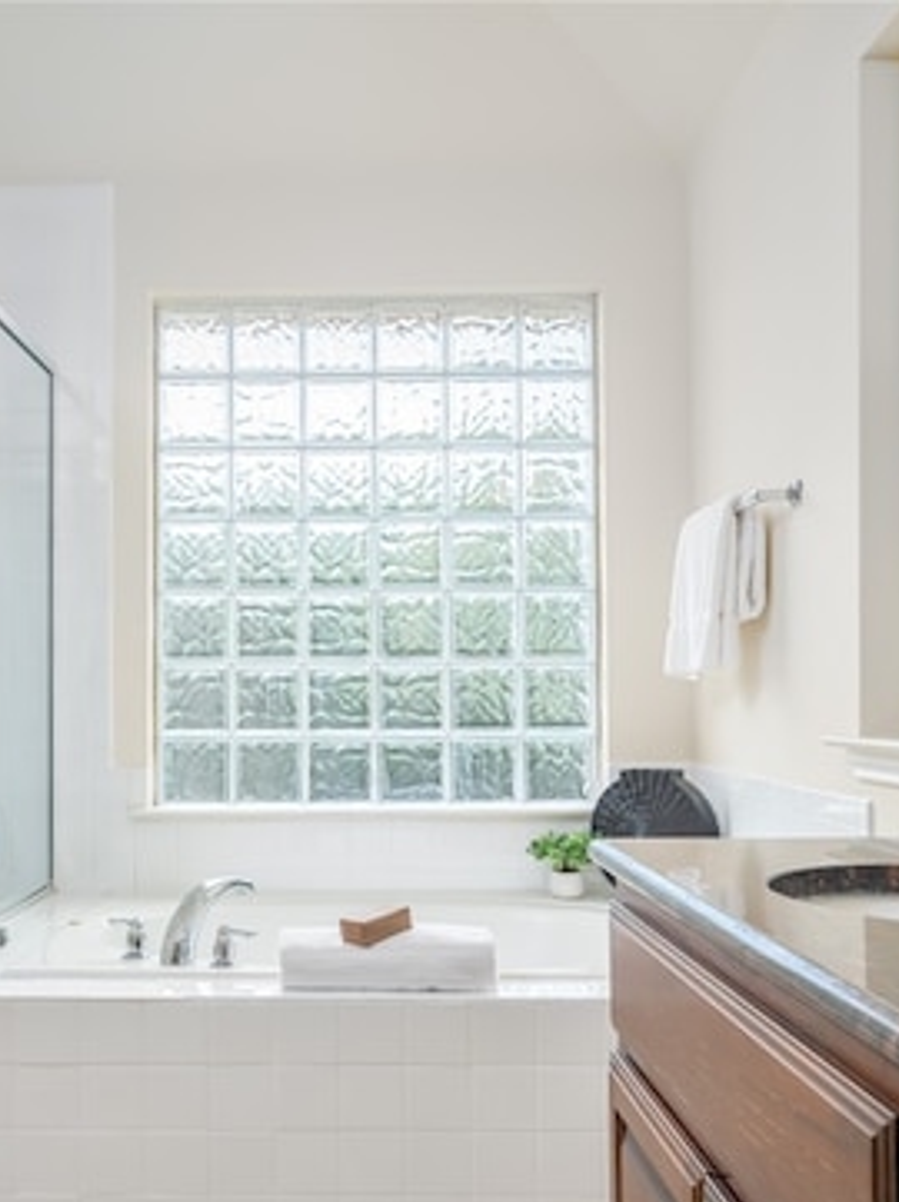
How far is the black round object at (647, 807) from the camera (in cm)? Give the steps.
Opposite edges: (590, 818), (719, 819)
Physical span ≈ 34.5 cm
Apparent span = √((719 - 590)² + (819 - 818)²) = 129 px
Focal length ≈ 1120 px
Distance = focal length × physical span / apparent span = 1120 × 34.5 / 129 = 299.5 cm
